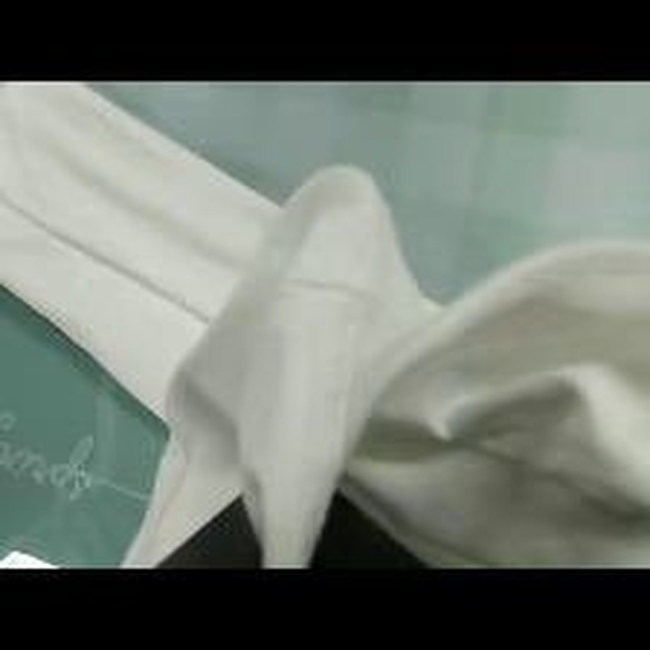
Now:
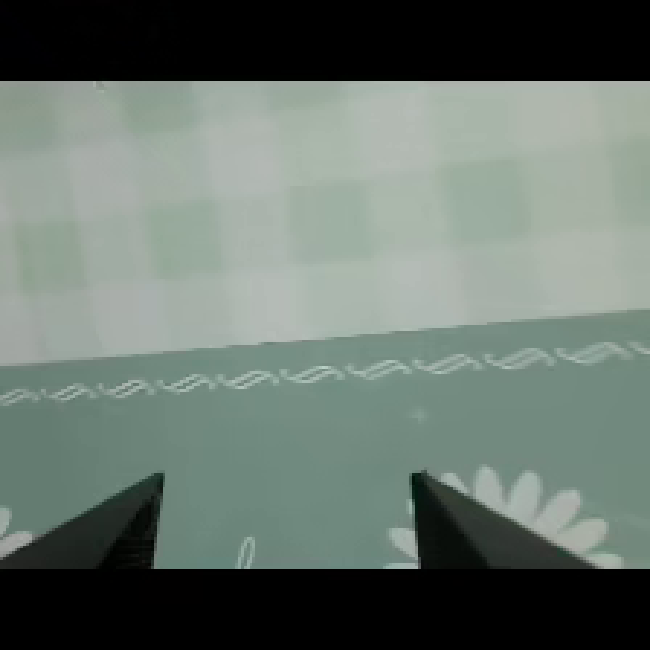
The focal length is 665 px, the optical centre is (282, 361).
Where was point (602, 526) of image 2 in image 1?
out of view
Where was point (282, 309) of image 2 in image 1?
out of view
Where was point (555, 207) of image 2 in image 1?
out of view
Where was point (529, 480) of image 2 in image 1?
out of view
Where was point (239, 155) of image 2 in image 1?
out of view
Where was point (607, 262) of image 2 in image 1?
out of view
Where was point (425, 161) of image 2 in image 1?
out of view
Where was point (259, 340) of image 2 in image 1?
out of view
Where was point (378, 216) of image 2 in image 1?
out of view
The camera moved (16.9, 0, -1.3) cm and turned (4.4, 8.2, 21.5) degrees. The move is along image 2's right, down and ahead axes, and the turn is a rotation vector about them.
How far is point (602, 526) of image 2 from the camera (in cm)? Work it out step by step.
Same point in image 1: out of view, so can't triangulate
Depth ≈ 35.8 cm
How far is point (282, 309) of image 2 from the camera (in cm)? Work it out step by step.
Same point in image 1: out of view, so can't triangulate
Depth ≈ 37.4 cm
